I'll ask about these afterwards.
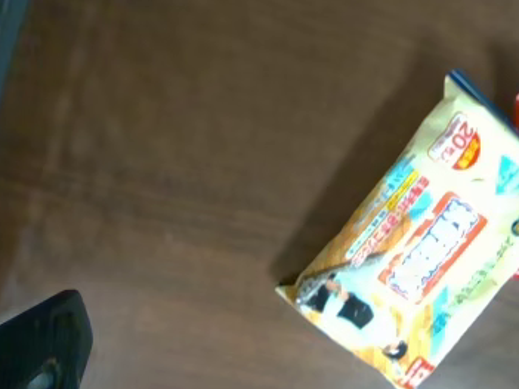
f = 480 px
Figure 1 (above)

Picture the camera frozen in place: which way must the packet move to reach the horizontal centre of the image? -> Left
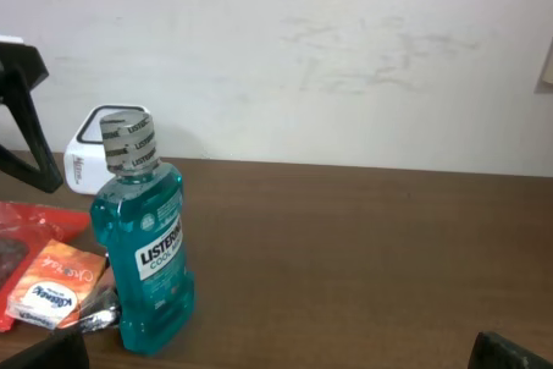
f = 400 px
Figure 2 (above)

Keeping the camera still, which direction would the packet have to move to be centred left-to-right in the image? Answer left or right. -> Right
